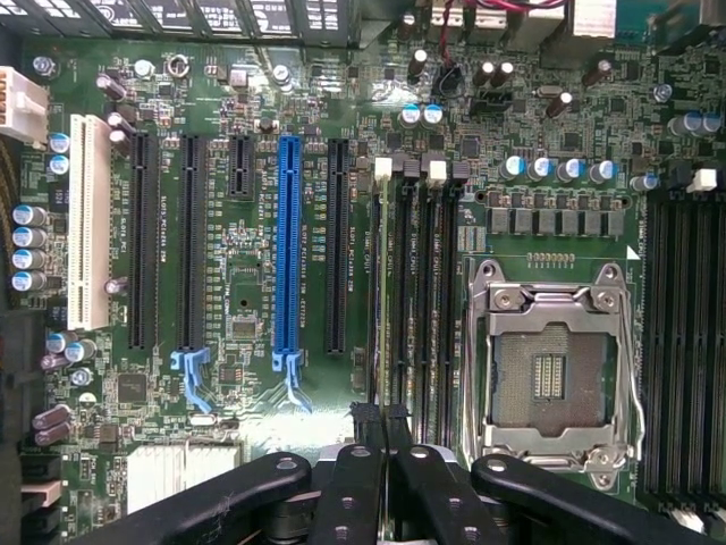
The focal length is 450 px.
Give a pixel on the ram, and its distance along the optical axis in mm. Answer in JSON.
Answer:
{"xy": [383, 293], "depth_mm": 195}

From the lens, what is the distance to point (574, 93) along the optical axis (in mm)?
200

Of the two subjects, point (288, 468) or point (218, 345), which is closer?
point (288, 468)

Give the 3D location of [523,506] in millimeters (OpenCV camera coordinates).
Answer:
(34, 48, 93)

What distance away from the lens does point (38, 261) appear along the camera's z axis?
186 mm

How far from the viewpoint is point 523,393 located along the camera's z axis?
0.648 ft

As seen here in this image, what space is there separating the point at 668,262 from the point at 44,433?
27.9cm

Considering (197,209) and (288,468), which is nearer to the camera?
(288,468)

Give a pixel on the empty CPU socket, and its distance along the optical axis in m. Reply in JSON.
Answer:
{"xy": [553, 363], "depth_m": 0.198}

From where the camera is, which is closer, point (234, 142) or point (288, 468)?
point (288, 468)

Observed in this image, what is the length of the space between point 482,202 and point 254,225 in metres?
0.101

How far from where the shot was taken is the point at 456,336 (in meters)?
0.197

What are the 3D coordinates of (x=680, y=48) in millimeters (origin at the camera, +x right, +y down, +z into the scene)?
(142, -102, 197)

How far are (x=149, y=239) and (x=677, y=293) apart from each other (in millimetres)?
235

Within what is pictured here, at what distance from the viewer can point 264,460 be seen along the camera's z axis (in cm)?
10.0

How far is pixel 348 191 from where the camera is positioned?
0.637 feet

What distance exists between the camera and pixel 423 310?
0.196 meters

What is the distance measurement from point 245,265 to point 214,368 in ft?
0.154

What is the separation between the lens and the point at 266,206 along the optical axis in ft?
0.637
